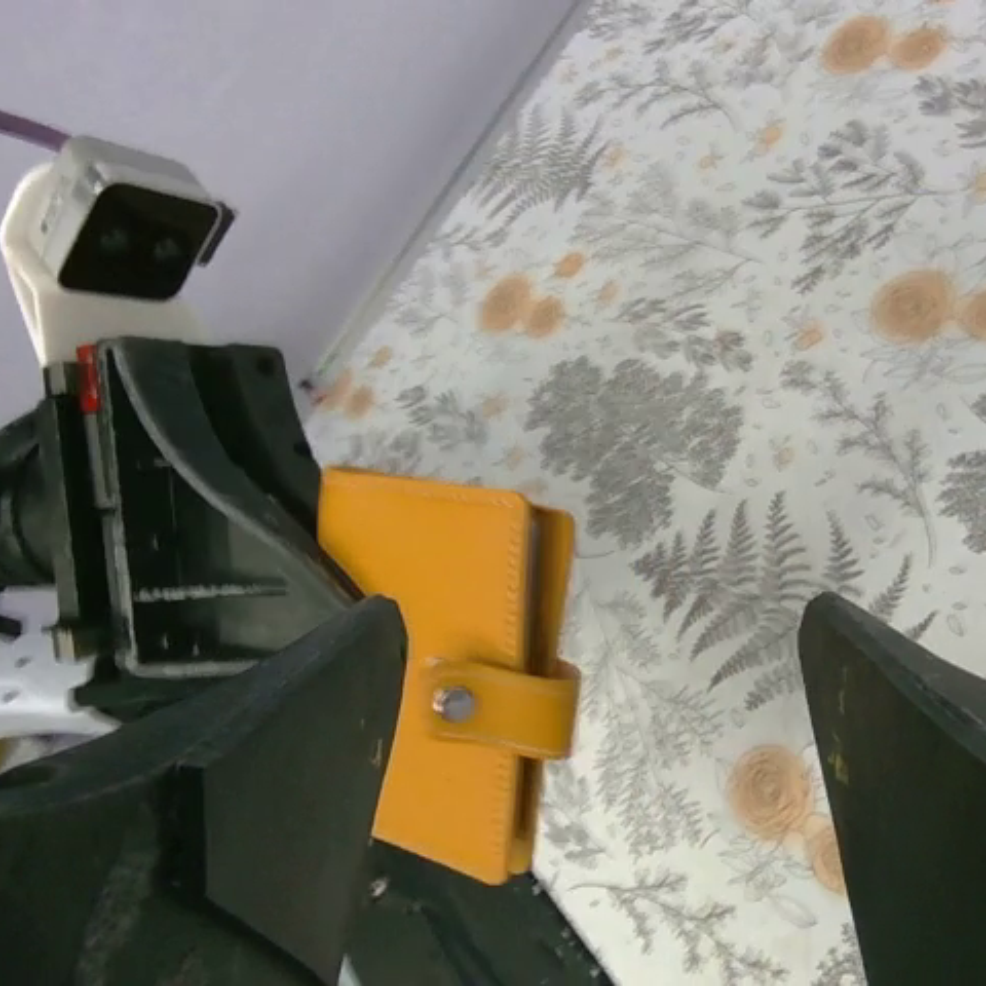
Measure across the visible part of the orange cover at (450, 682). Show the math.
True size: about 10.3 cm
Edge pixels: (443, 483), (458, 869)
Size in the image = sqrt((458 - 443)^2 + (869 - 483)^2) = 386 px
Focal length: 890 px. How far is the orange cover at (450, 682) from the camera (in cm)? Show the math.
Depth = focal length * true size / size in the image = 890 * 10.3 / 386 = 23.7 cm
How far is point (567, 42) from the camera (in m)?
0.67
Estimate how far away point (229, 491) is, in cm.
25.4
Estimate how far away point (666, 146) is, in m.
0.56
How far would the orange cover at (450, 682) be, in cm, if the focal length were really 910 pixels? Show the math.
Depth = focal length * true size / size in the image = 910 * 10.3 / 386 = 24.3 cm
